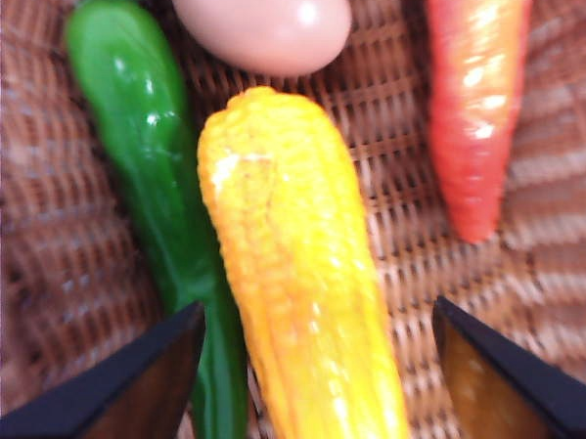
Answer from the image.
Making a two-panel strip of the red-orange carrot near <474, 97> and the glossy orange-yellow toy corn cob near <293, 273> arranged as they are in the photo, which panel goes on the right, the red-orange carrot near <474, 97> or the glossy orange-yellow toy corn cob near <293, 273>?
The red-orange carrot.

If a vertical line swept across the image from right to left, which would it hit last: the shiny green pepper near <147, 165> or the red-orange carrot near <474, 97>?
The shiny green pepper.

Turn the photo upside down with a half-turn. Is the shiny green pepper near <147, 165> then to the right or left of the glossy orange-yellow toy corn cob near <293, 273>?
Right.

